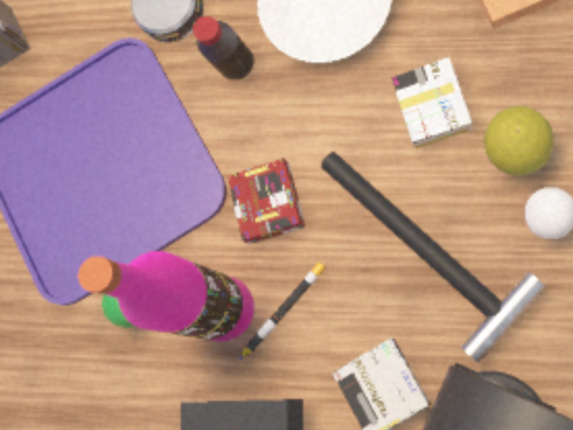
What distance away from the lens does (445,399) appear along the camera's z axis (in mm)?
327

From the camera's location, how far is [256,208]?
3.295 ft

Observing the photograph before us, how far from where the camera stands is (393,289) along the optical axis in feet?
3.17

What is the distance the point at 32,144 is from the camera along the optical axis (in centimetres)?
113.1

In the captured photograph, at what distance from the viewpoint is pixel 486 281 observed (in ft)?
3.08

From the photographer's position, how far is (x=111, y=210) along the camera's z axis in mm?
1082

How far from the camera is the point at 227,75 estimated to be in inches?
41.84

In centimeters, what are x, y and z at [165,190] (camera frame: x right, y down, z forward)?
(-14.5, -3.0, 106.7)

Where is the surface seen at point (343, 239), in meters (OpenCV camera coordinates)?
(0.067, 0.029, 0.995)

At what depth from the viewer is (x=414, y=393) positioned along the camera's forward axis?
911 mm

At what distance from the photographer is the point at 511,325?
90.5 centimetres

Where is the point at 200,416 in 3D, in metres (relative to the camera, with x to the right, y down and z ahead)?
(-0.090, 0.214, 0.934)
